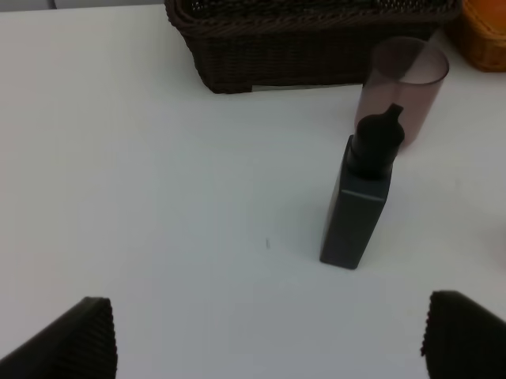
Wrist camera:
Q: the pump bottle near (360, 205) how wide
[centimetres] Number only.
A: 3.5
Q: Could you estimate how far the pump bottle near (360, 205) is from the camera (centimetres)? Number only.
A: 33.4
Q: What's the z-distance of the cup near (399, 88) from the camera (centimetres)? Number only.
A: 42.4
